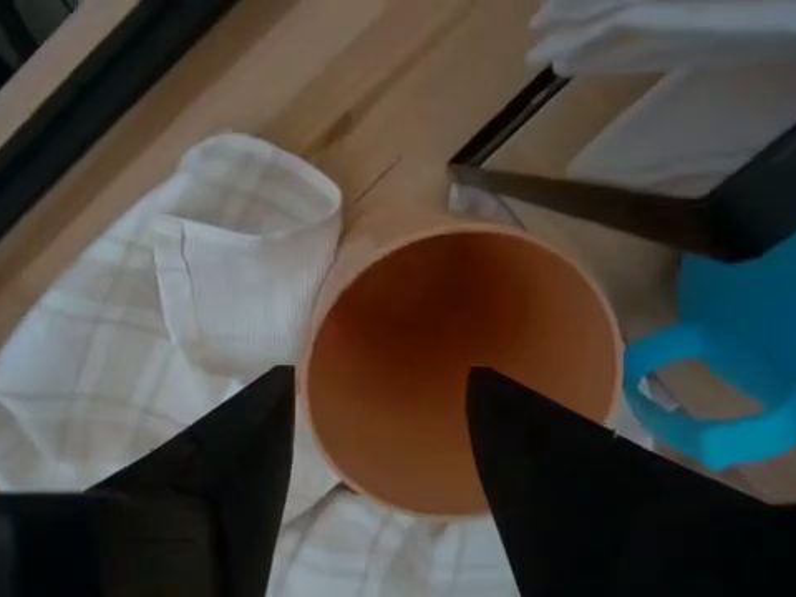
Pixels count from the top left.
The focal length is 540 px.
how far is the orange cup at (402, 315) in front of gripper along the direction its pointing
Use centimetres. 11.7 cm
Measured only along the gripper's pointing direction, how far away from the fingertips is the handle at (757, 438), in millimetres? 21 mm
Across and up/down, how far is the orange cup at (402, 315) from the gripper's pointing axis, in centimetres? 1.5 cm to the right; 2.8 cm down
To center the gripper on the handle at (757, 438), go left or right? right
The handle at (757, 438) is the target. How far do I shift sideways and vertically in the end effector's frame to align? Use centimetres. 9.7 cm to the right; 2.4 cm down
